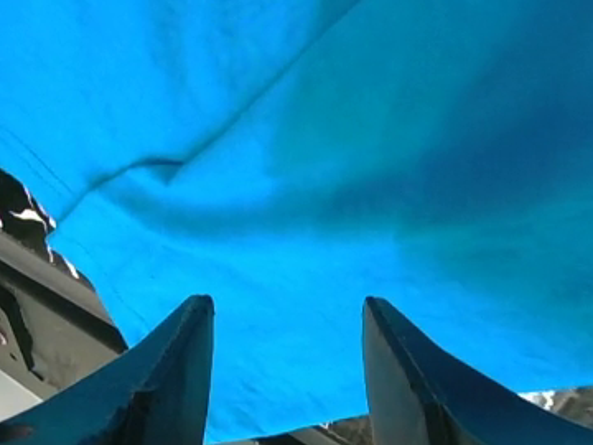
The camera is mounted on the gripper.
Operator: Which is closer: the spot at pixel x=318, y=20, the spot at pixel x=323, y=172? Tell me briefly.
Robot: Should be the spot at pixel x=318, y=20.
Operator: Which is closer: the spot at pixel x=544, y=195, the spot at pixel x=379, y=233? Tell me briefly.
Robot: Should be the spot at pixel x=544, y=195.
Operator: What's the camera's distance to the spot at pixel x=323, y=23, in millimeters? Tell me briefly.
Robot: 136 mm, roughly.
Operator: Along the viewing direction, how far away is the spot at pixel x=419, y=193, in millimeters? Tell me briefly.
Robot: Its depth is about 145 mm.
